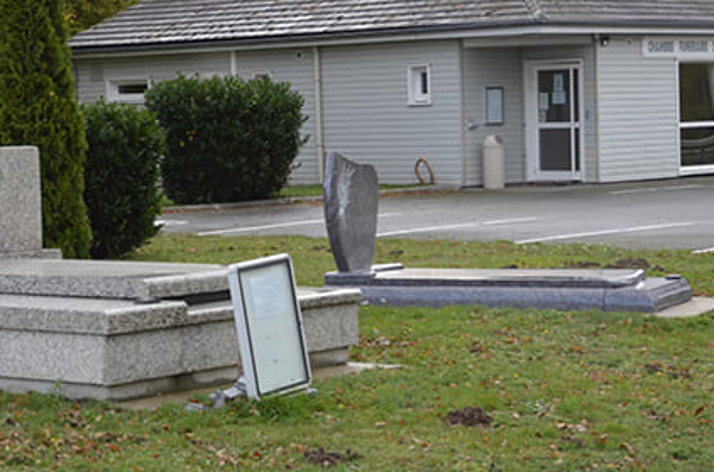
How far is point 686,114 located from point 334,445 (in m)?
24.7

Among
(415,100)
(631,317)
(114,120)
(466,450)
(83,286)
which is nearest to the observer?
(466,450)

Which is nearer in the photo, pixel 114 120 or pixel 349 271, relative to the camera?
pixel 349 271

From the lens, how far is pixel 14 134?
47.3ft

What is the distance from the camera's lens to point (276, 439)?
23.2 ft

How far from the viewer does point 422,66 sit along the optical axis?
94.6 ft

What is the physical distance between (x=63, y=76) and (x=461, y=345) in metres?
6.70

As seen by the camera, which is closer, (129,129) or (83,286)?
(83,286)

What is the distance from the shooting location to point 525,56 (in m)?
29.3

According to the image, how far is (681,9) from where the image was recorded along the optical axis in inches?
1183

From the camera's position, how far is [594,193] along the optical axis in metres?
26.4

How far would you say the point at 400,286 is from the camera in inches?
458

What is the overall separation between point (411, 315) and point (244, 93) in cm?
1455

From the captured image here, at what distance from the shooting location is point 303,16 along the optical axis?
30908mm

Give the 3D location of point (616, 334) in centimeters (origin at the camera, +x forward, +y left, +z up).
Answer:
(1000, -179, -67)

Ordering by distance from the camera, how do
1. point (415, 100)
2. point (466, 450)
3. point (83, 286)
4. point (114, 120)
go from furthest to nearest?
point (415, 100) → point (114, 120) → point (83, 286) → point (466, 450)

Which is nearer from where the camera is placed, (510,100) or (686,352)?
(686,352)

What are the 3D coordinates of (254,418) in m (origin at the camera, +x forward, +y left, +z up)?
(7.48, 0.53, -0.94)

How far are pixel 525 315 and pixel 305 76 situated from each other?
2030 cm

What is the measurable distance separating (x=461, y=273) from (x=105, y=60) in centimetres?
2322

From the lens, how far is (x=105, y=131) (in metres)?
15.9

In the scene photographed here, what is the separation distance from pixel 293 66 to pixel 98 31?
6058 mm

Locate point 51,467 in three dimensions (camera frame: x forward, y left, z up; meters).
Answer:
(6.59, 1.39, -1.05)
